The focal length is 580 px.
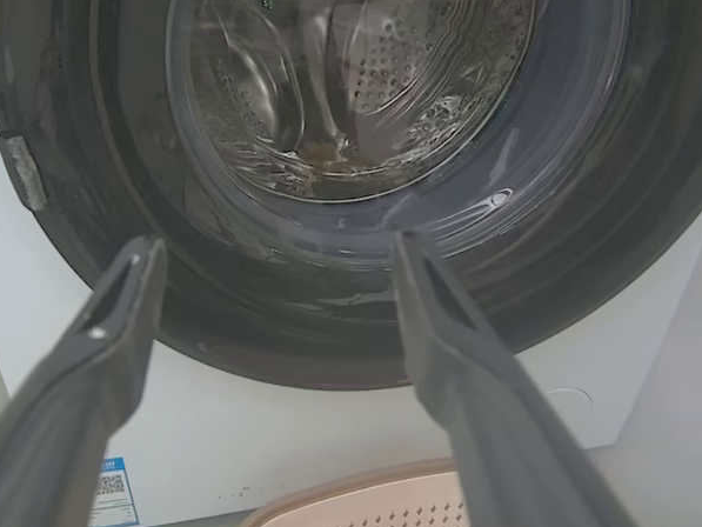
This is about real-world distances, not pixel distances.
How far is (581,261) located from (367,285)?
166 mm

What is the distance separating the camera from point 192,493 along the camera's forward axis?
58.4 centimetres

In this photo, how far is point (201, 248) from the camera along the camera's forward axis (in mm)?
397

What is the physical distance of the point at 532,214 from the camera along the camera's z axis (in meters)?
0.455

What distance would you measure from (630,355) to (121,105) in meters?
0.553

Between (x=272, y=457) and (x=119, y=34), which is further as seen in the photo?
(x=272, y=457)

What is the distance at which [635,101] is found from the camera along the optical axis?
0.411 meters

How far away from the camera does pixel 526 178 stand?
0.459 metres

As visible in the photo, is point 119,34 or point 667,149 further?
point 667,149

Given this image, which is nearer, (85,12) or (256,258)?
(85,12)

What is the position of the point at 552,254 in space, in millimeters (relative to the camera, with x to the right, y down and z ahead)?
(154, -8, 462)

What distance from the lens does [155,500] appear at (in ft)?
1.892

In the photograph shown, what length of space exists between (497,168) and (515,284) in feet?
0.305

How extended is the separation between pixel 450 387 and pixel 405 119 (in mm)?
401

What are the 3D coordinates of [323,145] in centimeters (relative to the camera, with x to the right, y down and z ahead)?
(-2.2, -9.4, 44.9)

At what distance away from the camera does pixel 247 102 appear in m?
0.404

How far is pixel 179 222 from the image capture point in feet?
1.257

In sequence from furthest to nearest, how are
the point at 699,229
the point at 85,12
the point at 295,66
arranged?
the point at 699,229 → the point at 295,66 → the point at 85,12

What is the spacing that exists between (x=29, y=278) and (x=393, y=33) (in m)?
0.319

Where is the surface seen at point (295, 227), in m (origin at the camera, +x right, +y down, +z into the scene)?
(-0.043, -0.028, 0.445)

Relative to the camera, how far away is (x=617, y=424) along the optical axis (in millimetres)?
703

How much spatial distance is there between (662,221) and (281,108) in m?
0.299

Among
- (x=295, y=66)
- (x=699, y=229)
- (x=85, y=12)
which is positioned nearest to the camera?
(x=85, y=12)
